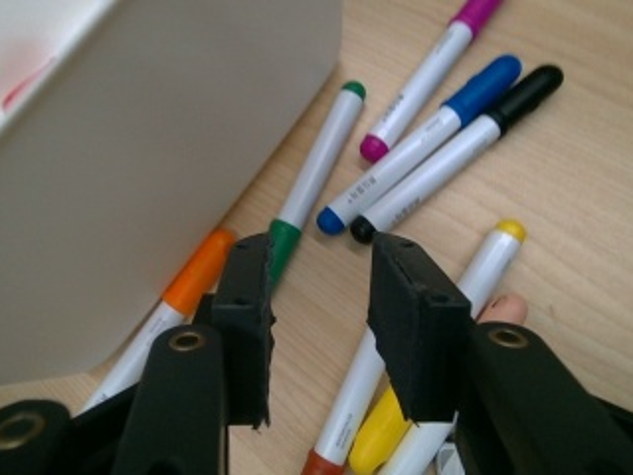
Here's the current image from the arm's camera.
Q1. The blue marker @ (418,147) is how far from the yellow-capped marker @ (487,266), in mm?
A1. 67 millimetres.

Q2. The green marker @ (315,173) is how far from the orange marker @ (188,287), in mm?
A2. 87 millimetres.

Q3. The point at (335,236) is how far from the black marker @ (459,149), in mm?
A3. 76 millimetres.

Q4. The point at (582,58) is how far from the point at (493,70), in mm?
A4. 56 millimetres.

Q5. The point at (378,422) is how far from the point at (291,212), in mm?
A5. 106 millimetres.

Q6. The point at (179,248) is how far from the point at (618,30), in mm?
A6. 262 millimetres.

